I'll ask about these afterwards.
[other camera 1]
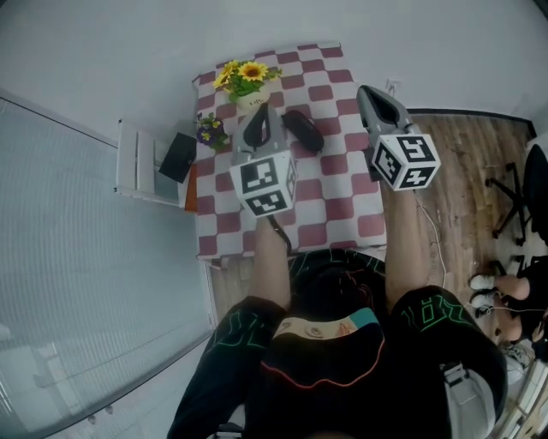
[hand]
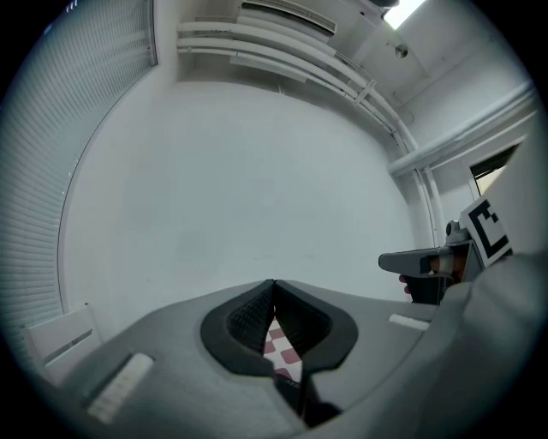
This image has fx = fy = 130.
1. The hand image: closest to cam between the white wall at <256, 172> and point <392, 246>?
the white wall at <256, 172>
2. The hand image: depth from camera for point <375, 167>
49.9 in
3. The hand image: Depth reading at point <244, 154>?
28.1 in
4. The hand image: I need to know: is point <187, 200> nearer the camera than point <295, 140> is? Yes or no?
yes
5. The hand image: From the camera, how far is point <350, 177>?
39.8 in
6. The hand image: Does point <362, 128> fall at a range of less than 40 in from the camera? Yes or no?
no
